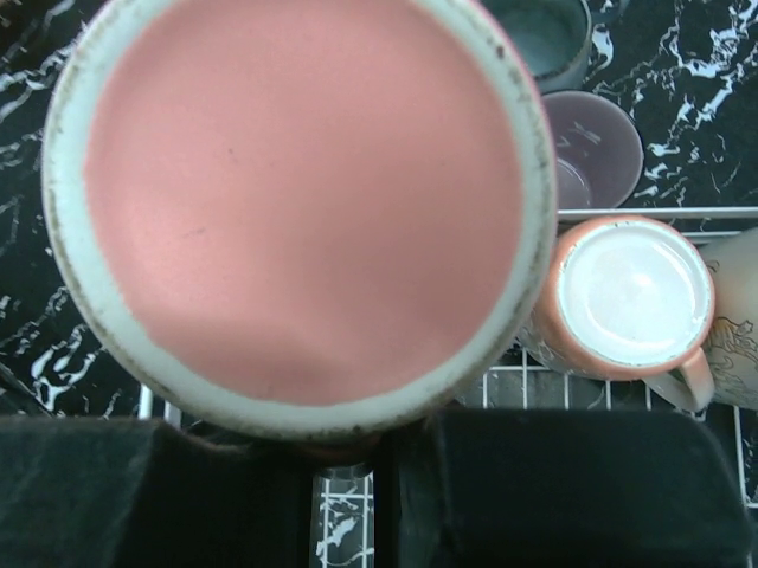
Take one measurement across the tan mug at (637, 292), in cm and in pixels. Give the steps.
Actual size ≈ 8.0 cm
Endpoints: (611, 380), (658, 222)
Size in pixels = √((658 − 611)² + (380 − 222)²) = 165 px
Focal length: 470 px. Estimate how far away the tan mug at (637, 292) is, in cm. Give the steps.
Depth = focal length × actual size ÷ size in pixels = 470 × 8.0 ÷ 165 = 22.8 cm
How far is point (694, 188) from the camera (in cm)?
35.7
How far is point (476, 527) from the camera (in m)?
0.034
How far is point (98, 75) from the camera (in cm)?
5.4
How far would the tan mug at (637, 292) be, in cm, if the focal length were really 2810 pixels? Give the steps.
Depth = focal length × actual size ÷ size in pixels = 2810 × 8.0 ÷ 165 = 136.2 cm
